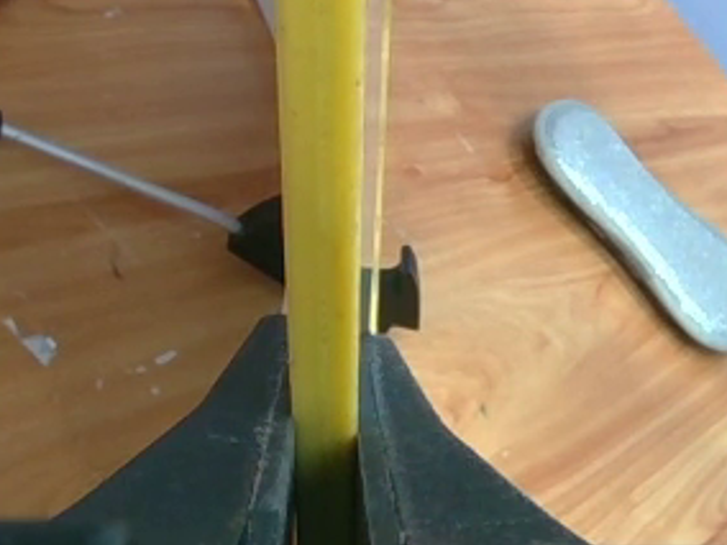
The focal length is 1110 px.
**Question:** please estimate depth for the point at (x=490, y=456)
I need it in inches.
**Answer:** I'd say 15.9 in.

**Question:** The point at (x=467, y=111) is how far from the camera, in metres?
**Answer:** Around 0.538 m.

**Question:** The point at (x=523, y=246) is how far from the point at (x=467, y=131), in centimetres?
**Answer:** Somewhere around 6.7 cm.

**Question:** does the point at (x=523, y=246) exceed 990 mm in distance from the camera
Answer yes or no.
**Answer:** No

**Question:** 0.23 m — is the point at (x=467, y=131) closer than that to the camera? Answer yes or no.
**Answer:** No

